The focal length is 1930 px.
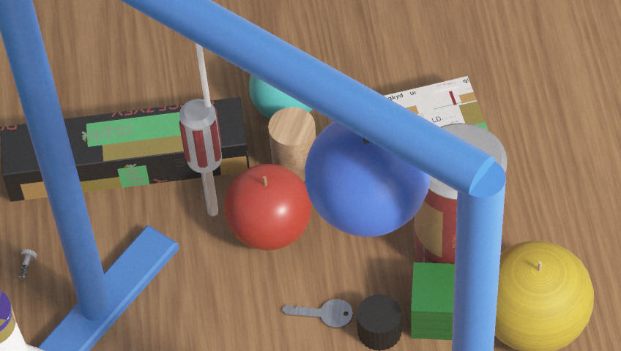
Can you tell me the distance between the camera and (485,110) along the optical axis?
1.543 metres

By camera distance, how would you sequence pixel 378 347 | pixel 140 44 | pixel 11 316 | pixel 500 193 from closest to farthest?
pixel 500 193, pixel 11 316, pixel 378 347, pixel 140 44

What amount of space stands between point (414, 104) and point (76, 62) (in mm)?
288

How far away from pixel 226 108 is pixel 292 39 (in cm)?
11.5

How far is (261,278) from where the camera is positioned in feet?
4.806

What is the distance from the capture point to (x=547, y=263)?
1.373m

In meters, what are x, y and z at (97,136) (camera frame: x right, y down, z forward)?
(-0.166, -0.030, 1.498)

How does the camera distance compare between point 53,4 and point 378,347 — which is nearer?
point 378,347

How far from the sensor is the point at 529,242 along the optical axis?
4.583 feet

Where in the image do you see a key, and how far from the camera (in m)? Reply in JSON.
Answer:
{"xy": [326, 313], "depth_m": 1.442}

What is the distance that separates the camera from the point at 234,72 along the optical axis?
157.5 cm

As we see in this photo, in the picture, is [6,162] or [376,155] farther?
[6,162]

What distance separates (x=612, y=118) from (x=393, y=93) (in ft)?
0.579

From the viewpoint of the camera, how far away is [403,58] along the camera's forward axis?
1.575 meters

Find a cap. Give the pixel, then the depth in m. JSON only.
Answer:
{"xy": [379, 322], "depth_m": 1.409}

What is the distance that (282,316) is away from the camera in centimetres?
144.5

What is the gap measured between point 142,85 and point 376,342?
312 mm

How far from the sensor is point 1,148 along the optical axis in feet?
4.909

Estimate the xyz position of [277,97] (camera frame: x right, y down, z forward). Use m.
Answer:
(-0.026, -0.061, 1.503)
